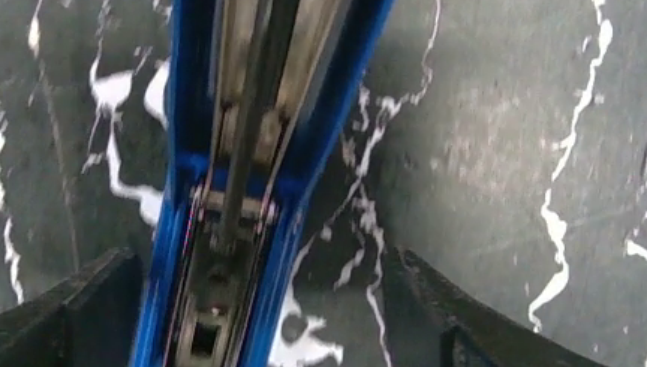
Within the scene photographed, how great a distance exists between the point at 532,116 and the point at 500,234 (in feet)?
0.097

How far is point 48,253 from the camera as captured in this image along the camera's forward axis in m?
0.158

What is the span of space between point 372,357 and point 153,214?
68 mm

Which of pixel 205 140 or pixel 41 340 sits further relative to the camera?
pixel 205 140

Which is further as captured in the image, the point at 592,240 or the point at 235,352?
the point at 592,240

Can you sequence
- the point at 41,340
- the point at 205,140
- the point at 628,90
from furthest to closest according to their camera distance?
the point at 628,90 > the point at 205,140 > the point at 41,340

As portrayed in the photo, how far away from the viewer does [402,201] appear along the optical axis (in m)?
0.152

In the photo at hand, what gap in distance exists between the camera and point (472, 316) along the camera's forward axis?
0.103 metres

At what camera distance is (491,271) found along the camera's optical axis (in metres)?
0.160

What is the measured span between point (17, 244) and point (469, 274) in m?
0.112

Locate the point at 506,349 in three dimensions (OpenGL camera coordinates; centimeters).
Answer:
(2.4, -2.2, -8.8)

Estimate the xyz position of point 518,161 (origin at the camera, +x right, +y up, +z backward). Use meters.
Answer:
(0.044, 0.005, -0.148)

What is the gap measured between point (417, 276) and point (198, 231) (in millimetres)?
43

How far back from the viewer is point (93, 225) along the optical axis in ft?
0.507

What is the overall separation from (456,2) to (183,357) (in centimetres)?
9.1

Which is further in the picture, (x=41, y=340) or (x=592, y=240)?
(x=592, y=240)

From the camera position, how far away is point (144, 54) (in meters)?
0.137

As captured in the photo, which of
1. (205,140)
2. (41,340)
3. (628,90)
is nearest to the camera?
(41,340)

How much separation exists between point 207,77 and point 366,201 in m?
0.054

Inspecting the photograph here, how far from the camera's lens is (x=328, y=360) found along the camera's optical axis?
0.171 meters

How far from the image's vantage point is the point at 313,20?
107 mm

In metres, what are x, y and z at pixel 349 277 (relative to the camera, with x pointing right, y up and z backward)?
(0.006, -0.023, -0.161)

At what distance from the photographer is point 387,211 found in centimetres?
15.3
